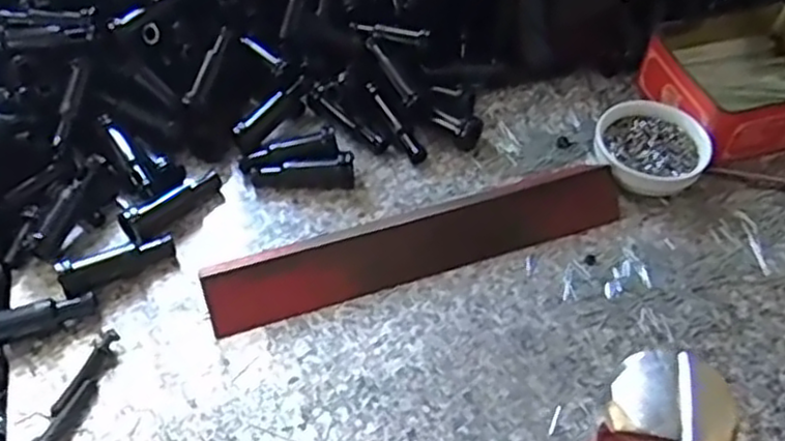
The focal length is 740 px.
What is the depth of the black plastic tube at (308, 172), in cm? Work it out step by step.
Endpoints: (249, 173), (353, 169)
Physical span ≈ 6.7 cm
Apparent span = √((353 − 249)² + (173 − 169)²) = 104 px
Distance = focal length × physical span ÷ apparent span = 740 × 6.7 ÷ 104 = 47.7 cm
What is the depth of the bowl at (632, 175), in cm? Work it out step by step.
Endpoints: (593, 146), (713, 146)
Physical span ≈ 7.9 cm
Apparent span = 713 − 593 = 120 px
Distance = focal length × physical span ÷ apparent span = 740 × 7.9 ÷ 120 = 48.7 cm
